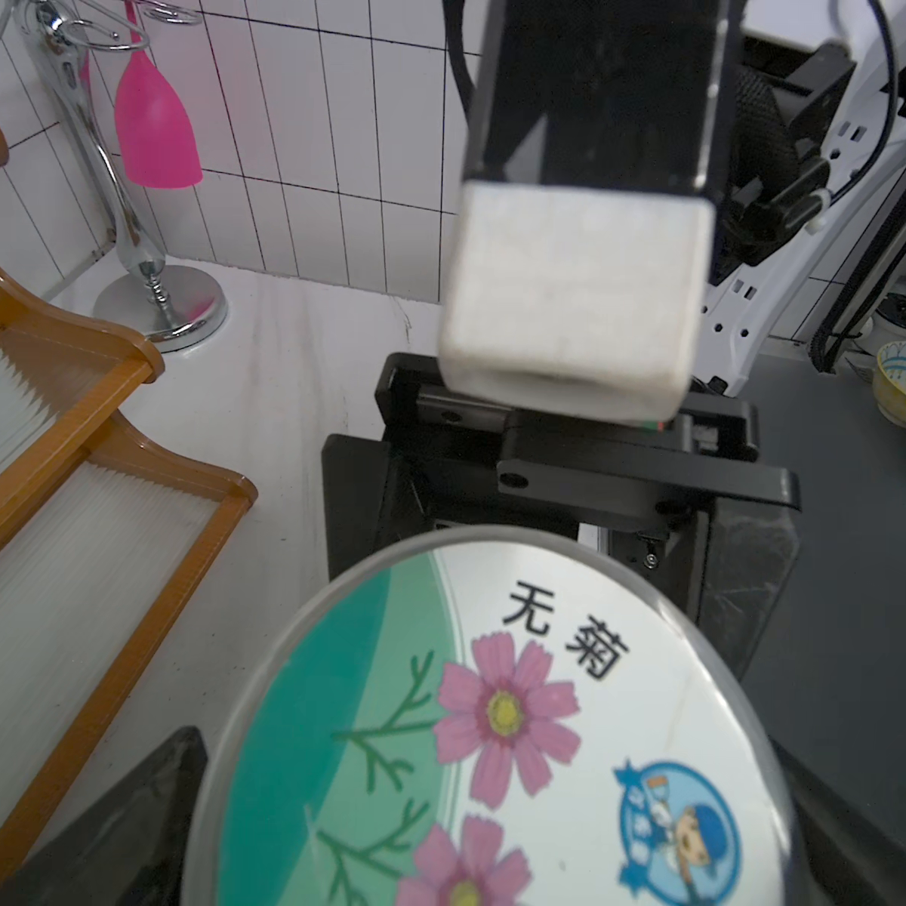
Figure out the distance from the fingertips to the lid at column 540, row 706.

1.4 inches

